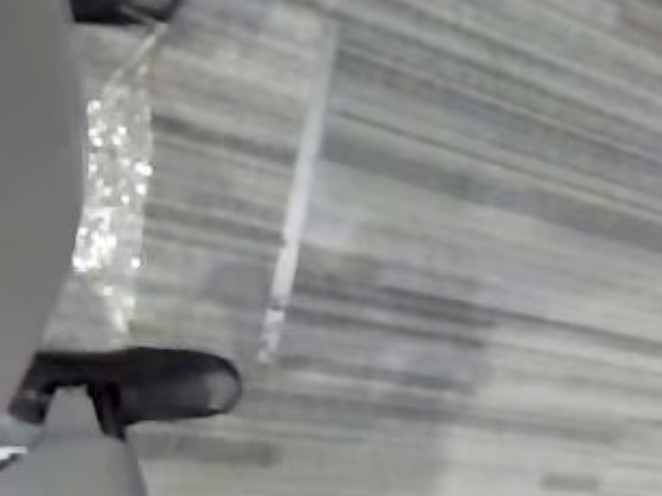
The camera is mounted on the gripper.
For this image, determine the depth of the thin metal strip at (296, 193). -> ~658 mm
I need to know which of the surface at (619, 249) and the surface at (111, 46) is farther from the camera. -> The surface at (619, 249)
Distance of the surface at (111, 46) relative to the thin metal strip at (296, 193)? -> ~188 mm
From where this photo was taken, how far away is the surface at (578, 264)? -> ~710 mm
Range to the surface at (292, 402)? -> ~679 mm
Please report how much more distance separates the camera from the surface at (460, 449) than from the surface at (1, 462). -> ~214 mm
